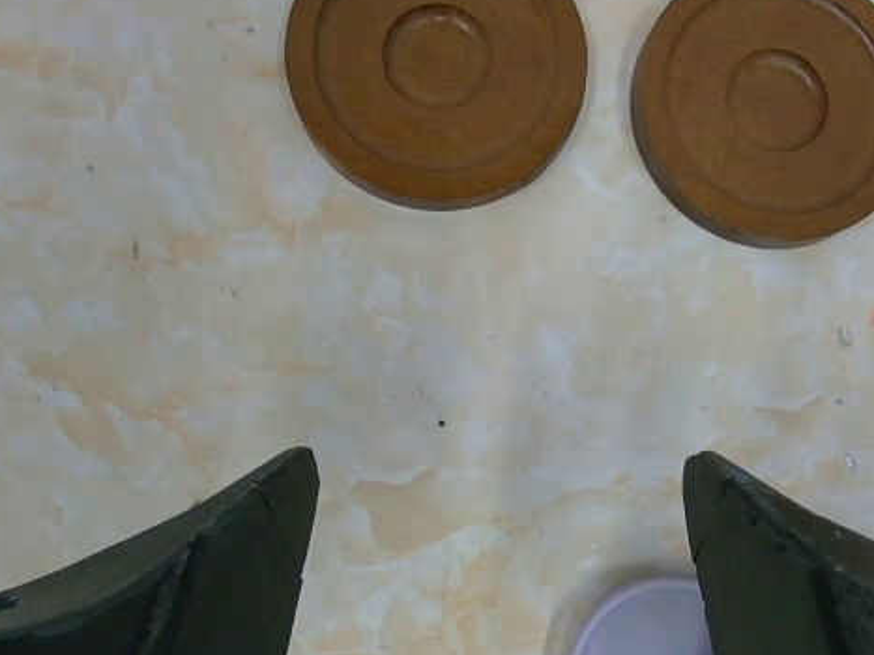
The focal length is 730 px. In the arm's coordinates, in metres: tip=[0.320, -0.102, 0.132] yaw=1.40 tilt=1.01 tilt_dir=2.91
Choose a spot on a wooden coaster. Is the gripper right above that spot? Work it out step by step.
Wooden coaster: pixel (438, 40)
Where the gripper would land: (479, 474)
Offset right in the image ≈ -0.014 m
Offset up in the image ≈ 0.158 m
Image right, in the arm's axes = (cos(yaw), sin(yaw)) = (cos(1.40), sin(1.40)) = (0.170, 0.985)
Image up, in the arm's axes = (-sin(yaw), cos(yaw)) = (-0.985, 0.170)
Move = offset right * image right + offset up * image up = -0.014 * (0.170, 0.985) + 0.158 * (-0.985, 0.170) = (-0.158, 0.013) m
Goal = tip + move = (0.320, -0.102) + (-0.158, 0.013) = (0.162, -0.089) m
Distance to move = sqrt((-0.158)^2 + 0.013^2) = 0.159 m
Lined up (within 0.02 m)? 0.159 >= 0.02, so no
